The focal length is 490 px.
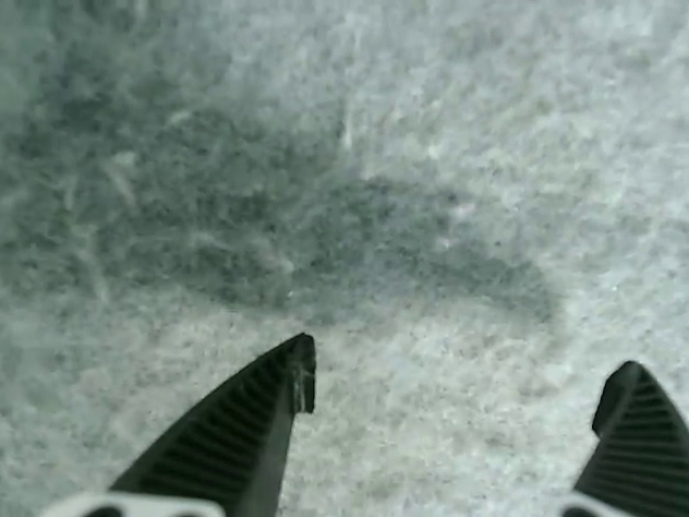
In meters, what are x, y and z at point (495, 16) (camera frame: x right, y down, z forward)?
(0.035, -0.056, 0.114)

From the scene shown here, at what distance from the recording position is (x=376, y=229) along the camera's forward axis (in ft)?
0.407

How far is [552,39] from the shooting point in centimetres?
11.5

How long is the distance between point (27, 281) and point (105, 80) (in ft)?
0.184

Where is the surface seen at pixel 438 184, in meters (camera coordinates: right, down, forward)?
(0.023, -0.018, 0.122)

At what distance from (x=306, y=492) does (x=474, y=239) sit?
0.288 feet

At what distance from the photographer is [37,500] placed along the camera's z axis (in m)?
0.148

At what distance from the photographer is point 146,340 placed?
0.438ft

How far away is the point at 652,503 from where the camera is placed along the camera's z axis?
7.5 centimetres

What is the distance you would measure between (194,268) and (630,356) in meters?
0.118

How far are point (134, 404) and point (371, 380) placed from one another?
0.066 meters

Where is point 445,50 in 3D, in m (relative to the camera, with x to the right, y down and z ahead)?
(0.024, -0.049, 0.116)

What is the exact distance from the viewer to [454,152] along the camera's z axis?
120 millimetres

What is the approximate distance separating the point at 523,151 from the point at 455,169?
0.017 metres

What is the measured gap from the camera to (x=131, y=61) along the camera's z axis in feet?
0.385

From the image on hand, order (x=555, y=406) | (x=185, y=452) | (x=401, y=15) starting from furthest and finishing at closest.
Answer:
1. (x=555, y=406)
2. (x=401, y=15)
3. (x=185, y=452)

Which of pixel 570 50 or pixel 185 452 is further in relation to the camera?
pixel 570 50

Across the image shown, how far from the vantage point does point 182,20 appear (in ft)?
0.378

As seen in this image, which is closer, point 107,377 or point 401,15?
point 401,15

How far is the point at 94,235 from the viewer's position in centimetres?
12.6

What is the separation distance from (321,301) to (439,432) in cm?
5.1

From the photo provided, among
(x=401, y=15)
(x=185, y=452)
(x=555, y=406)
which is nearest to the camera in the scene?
(x=185, y=452)

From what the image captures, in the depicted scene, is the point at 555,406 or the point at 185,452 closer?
the point at 185,452
